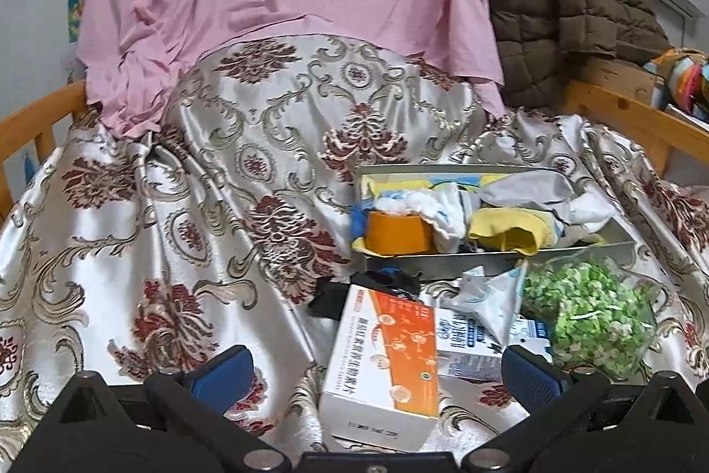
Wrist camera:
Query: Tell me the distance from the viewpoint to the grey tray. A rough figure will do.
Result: 42 cm.
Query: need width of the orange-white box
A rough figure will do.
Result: 8 cm.
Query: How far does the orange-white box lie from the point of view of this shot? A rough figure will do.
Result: 23 cm.
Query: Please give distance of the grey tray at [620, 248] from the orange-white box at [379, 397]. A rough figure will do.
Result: 37 cm.
